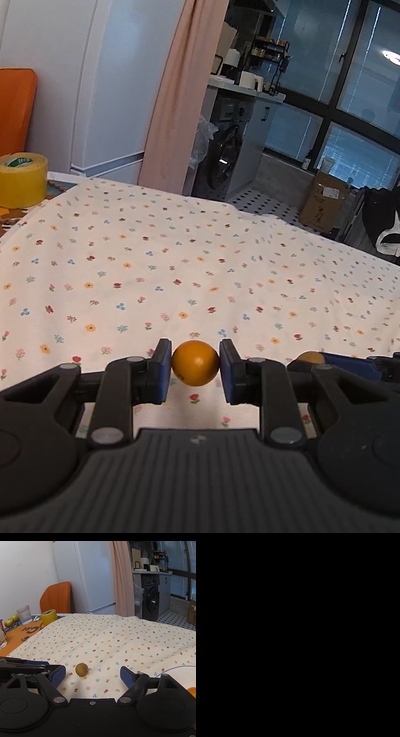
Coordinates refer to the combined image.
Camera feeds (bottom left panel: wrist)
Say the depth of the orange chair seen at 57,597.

42.3 inches.

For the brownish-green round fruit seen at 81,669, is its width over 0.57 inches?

Yes.

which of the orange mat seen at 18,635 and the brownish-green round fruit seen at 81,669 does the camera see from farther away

The orange mat.

